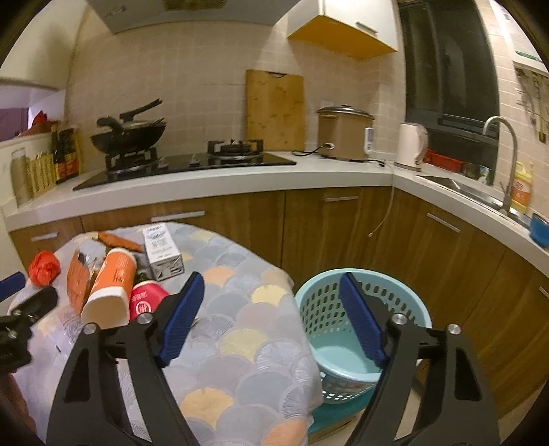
Query: please estimate depth for point 127,140
I need it in cm.
Result: Roughly 52.2 centimeters from the viewpoint.
Query: Estimate how far point 389,232 lies from point 320,90 in the physical scene. I need it in cm.
Result: That's roughly 89.0 centimeters.
Query: How far are point 127,140 and point 307,146 from each other? I need it in cm.
Result: About 94.0 centimeters.
Query: Tell me whether point 171,255 is closer to the camera than point 201,312. (yes/no)
Result: No.
Query: Is point 389,232 more distant from the camera than 100 centimeters? (yes/no)
Result: No.
